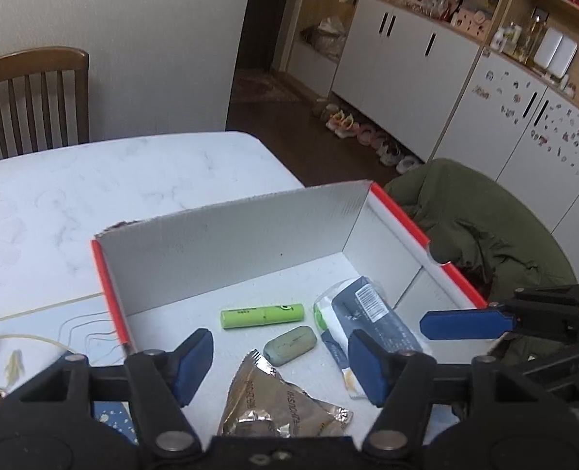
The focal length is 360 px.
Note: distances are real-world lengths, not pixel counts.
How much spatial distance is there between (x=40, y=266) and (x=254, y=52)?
2948mm

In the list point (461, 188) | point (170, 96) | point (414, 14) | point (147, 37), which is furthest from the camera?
point (414, 14)

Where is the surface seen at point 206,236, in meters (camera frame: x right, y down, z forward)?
(-0.071, 0.001, 0.302)

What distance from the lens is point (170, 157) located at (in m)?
0.51

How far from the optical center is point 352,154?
87.83 inches

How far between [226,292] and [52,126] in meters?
0.96

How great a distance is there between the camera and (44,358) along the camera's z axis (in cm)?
25.5

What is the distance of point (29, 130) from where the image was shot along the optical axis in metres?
0.86

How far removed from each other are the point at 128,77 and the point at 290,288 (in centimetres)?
102.6

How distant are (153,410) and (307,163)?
79.08 inches

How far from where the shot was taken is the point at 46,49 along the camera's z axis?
730 millimetres

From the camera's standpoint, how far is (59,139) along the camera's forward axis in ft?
3.10

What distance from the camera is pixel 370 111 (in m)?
2.26

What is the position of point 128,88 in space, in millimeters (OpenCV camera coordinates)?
(-538, -501, 1064)

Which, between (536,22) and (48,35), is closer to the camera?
(48,35)

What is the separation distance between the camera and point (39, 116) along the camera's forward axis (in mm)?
869

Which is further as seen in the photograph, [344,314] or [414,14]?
[414,14]

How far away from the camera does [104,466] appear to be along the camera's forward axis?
0.05 m

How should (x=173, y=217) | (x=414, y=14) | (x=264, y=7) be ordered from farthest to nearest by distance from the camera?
1. (x=264, y=7)
2. (x=414, y=14)
3. (x=173, y=217)

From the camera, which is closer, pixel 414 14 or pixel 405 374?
pixel 405 374

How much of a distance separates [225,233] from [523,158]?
1.70m

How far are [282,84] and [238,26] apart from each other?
71.59 inches

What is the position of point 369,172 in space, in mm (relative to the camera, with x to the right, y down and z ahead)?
(483, -381, 2123)
